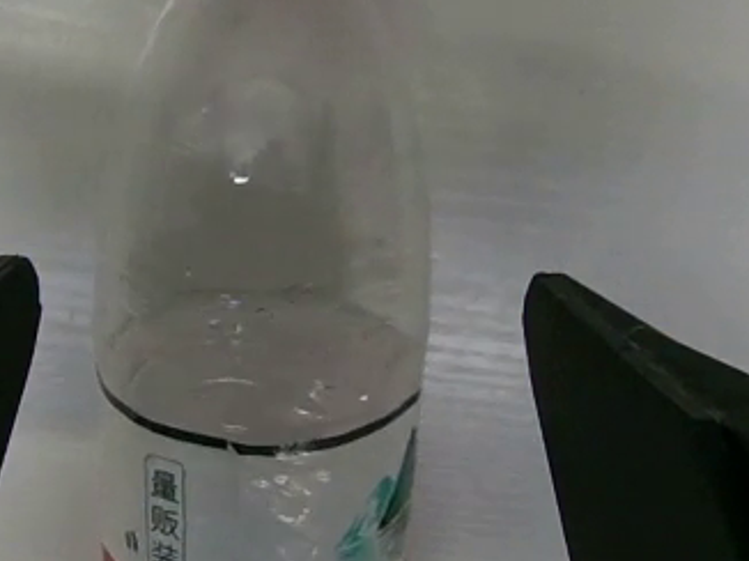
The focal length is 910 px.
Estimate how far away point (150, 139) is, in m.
0.192
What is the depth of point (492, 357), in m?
0.220
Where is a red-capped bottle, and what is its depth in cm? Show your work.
Location: (263, 244)
Edges: (99, 262), (428, 262)
Apparent span = 428 - 99 = 329 px
Actual span ≈ 7.5 cm
Depth = focal length · actual span / apparent span = 910 · 7.5 / 329 = 20.7 cm
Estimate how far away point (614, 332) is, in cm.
11.1
